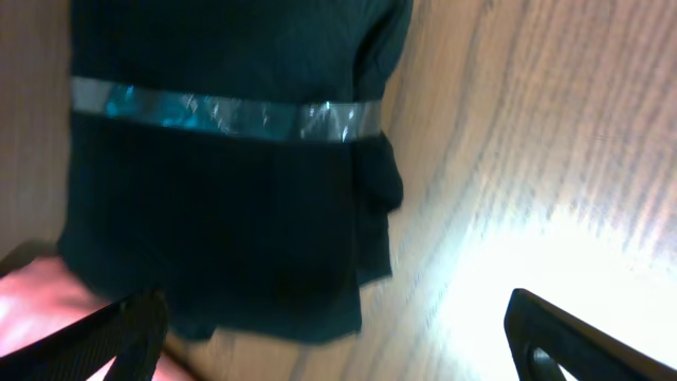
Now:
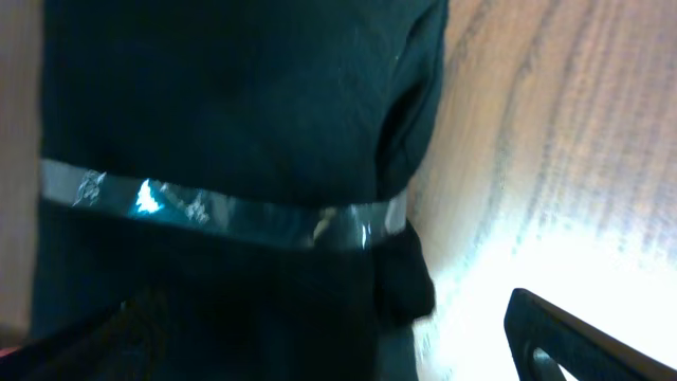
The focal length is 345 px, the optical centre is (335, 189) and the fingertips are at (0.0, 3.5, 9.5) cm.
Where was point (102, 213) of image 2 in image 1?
[126, 120]
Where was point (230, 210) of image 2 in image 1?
[233, 111]
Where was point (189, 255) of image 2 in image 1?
[201, 155]
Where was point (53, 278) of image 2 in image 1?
[85, 179]
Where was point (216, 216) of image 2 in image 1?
[221, 118]
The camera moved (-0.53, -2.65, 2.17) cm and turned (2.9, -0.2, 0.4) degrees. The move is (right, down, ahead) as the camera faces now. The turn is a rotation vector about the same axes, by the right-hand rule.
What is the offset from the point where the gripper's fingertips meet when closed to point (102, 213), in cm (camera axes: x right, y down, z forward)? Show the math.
In image 1: (126, 120)
Lens distortion: small
Without the rotation = (126, 120) rotated by (-2.9, 0.2, -0.4) degrees = (129, 140)
Parallax in y = 140 - 213 = -73 px
Pixels from centre = 140 - 189 = -49 px
Depth = (focal length × move down - pixels from centre × move ahead) / parallax = (345 × (-2.65) - (-49) × 2.17) / (-73) = (-914.25 - (-106.33)) / (-73) = -807.92 / (-73) = 11.1 cm
Right of the camera = (x - centre x) × depth / focal length = (102 - 335) × 11.1 / 345 = -7.5 cm
Down from the camera = (y - centre y) × depth / focal length = (213 - 189) × 11.1 / 345 = 0.8 cm
Offset = (right, down, depth) - fingertips = (-7.5, 0.8, 11.1) - (0.0, 3.5, 9.5) = (-7.5, -2.7, 1.6) cm
Between the fingers? no
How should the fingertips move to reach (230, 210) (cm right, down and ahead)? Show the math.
In image 1: (233, 111)
Lens distortion: small
Without the rotation = (233, 111) rotated by (-2.9, 0.2, -0.4) degrees = (235, 130)
Parallax in y = 130 - 210 = -80 px
Pixels from centre = 130 - 189 = -59 px
Depth = (focal length × move down - pixels from centre × move ahead) / parallax = (345 × (-2.65) - (-59) × 2.17) / (-80) = (-914.25 - (-128.03)) / (-80) = -786.22 / (-80) = 9.8 cm
Right of the camera = (x - centre x) × depth / focal length = (230 - 335) × 9.8 / 345 = -3.0 cm
Down from the camera = (y - centre y) × depth / focal length = (210 - 189) × 9.8 / 345 = 0.6 cm
Offset = (right, down, depth) - fingertips = (-3.0, 0.6, 9.8) - (0.0, 3.5, 9.5) = (-3.0, -2.9, 0.3) cm
Between the fingers? no
